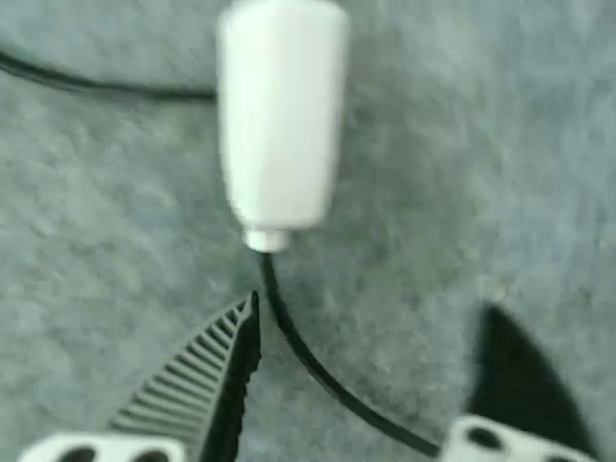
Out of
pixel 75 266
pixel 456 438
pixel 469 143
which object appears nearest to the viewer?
pixel 456 438

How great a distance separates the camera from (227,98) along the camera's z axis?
0.105 m

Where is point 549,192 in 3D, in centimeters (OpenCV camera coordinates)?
(8.0, -1.3, 14.4)

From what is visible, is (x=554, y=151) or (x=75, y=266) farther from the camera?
(x=554, y=151)

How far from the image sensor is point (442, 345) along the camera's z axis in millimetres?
141

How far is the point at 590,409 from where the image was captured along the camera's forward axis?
156mm

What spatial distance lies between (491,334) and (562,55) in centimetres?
9.7

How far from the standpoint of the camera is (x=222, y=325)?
0.358 feet

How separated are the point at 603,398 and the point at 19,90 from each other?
209 mm

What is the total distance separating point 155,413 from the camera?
0.267 feet

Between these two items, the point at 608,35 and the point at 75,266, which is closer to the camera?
the point at 75,266

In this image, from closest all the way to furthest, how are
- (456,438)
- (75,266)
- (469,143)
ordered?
(456,438), (75,266), (469,143)

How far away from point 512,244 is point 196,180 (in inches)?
4.02

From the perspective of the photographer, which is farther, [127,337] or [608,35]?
[608,35]

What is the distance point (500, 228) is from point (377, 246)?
4.2cm

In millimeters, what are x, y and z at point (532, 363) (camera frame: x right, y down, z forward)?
(48, 28, 93)

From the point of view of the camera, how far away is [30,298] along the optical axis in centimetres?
11.2

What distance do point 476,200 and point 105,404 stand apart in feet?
0.408

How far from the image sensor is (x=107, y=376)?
0.118m

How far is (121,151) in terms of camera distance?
0.114 m

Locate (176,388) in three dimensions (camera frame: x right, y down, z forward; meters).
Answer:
(-0.026, 0.032, 0.088)

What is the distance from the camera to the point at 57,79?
10.8cm

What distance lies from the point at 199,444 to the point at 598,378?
0.148 m
